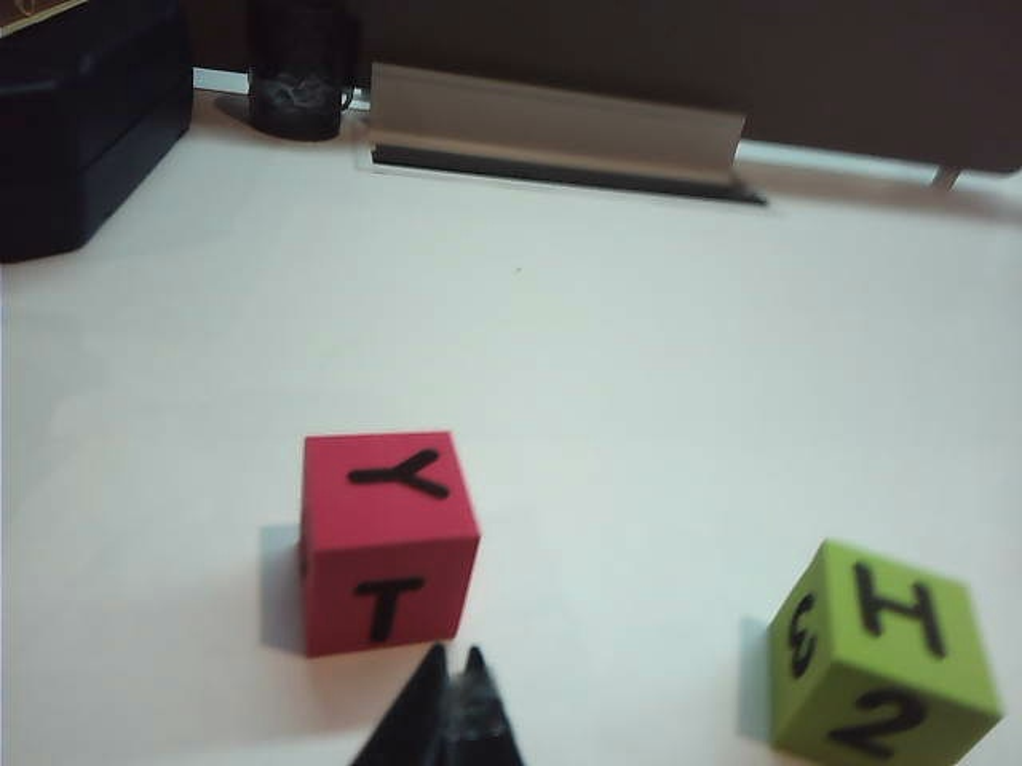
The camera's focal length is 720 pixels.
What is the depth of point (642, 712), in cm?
24.2
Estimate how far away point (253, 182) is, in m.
0.522
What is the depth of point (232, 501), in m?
0.280
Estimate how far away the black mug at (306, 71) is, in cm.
56.3
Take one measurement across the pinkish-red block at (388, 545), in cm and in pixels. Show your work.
True size ≈ 6.9 cm
Endpoints: (384, 434), (393, 645)
Apparent size = √((393 − 384)² + (645 − 434)²) = 211 px
